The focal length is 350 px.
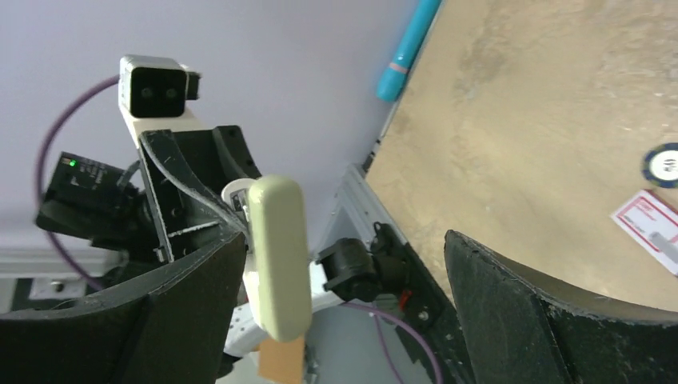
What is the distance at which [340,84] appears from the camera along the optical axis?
66.8 centimetres

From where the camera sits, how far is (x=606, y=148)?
0.346 metres

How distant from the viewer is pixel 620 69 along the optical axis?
1.118 ft

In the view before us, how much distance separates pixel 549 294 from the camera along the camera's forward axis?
0.255ft

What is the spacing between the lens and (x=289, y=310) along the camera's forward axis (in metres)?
0.197

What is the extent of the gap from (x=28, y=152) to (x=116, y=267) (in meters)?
0.387

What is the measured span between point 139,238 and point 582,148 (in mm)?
458

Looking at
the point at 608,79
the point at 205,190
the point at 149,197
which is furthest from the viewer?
the point at 608,79

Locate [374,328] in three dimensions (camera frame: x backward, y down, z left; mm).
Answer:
(-648, 246, -55)

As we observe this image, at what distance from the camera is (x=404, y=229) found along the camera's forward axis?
2.006 ft

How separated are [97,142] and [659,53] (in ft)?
2.469

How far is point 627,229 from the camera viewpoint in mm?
312

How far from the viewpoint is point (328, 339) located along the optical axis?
0.796 m

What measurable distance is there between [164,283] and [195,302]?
1.5 centimetres

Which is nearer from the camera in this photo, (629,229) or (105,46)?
(629,229)

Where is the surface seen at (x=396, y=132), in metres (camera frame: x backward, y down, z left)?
(-0.657, -0.122, -0.097)

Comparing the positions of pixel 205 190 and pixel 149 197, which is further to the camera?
pixel 149 197

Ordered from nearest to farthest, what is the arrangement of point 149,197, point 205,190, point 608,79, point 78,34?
point 205,190 → point 149,197 → point 608,79 → point 78,34

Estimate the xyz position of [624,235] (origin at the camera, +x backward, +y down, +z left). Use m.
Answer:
(-0.326, 0.037, -0.266)

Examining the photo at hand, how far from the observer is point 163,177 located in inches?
9.94

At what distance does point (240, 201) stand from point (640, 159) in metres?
0.359

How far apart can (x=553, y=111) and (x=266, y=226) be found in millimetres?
370

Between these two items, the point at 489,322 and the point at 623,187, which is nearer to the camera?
the point at 489,322
